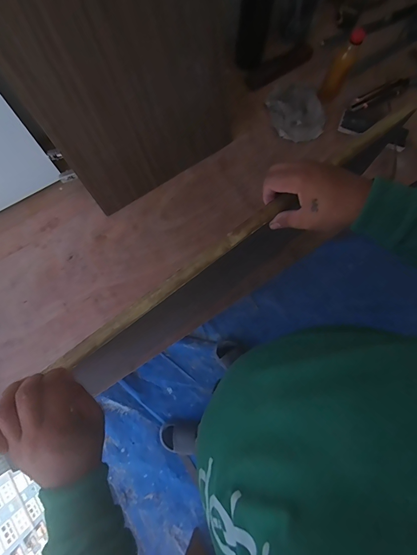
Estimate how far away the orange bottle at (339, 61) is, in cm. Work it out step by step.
Opposite edges: (362, 28), (322, 102)
Actual span ≈ 20.0 cm
Apparent span = √((362 − 322)² + (102 − 28)²) = 84 px
Focal length ≈ 320 px
Distance from the camera = focal length × actual span / apparent span = 320 × 20.0 / 84 = 76.2 cm
